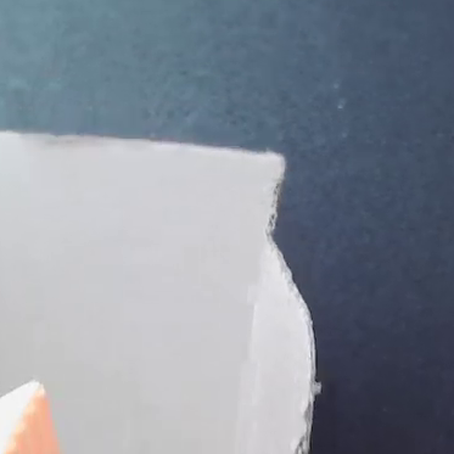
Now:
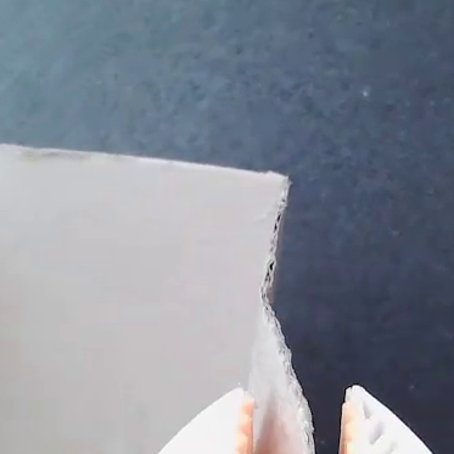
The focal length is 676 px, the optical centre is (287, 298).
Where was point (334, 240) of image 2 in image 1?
[310, 251]
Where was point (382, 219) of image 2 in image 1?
[355, 232]
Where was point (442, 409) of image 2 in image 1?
[412, 403]
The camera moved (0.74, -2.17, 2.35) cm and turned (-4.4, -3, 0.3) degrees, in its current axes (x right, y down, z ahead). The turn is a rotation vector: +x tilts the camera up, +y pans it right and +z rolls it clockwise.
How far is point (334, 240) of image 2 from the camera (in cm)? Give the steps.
Same point in image 1: (310, 251)
Lens distortion: small
Corrected for the turn = (310, 251) rotated by (4.4, 3, -0.3) degrees = (346, 198)
Parallax in y = 198 - 240 = -42 px
Pixels from centre = 198 - 298 = -100 px
Depth = (focal length * move down - pixels from centre * move ahead) / parallax = (676 * (-2.17) - (-100) * 2.35) / (-42) = (-1466.92 - (-235)) / (-42) = -1231.92 / (-42) = 29.3 cm
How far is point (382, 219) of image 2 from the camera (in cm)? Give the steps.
Same point in image 1: (355, 232)
Lens distortion: small
Corrected for the turn = (355, 232) rotated by (4.4, 3, -0.3) degrees = (391, 178)
Parallax in y = 178 - 219 = -41 px
Pixels from centre = 178 - 298 = -120 px
Depth = (focal length * move down - pixels from centre * move ahead) / parallax = (676 * (-2.17) - (-120) * 2.35) / (-41) = (-1466.92 - (-282)) / (-41) = -1184.92 / (-41) = 28.9 cm
